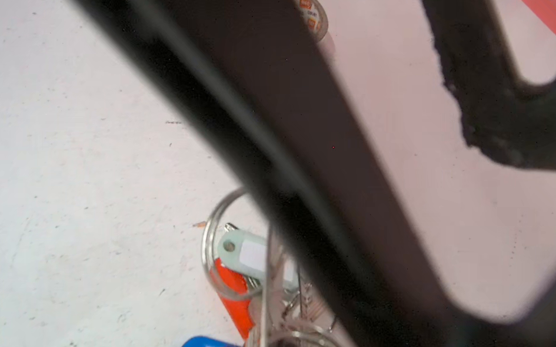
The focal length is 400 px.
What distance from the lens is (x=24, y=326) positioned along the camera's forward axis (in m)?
0.168

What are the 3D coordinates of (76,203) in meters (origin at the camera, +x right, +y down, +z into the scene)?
(-0.107, 0.015, 0.201)

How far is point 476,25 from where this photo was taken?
0.237ft

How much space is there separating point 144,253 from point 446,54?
0.170 m

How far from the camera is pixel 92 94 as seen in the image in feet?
0.784

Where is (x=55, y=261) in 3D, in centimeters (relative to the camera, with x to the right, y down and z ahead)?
(-10.7, 3.9, 18.5)

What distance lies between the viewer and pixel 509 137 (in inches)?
3.13

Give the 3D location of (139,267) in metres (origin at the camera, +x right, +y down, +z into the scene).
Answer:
(-0.070, 0.043, 0.197)

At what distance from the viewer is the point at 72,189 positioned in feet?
0.671

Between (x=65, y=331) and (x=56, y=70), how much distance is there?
0.495 feet

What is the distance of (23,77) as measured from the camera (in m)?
0.229

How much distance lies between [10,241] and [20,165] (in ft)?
0.135

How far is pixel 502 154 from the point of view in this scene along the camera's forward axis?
3.24 inches

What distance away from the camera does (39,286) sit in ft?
0.582

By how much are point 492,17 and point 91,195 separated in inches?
7.75

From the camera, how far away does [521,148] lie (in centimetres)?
7.9
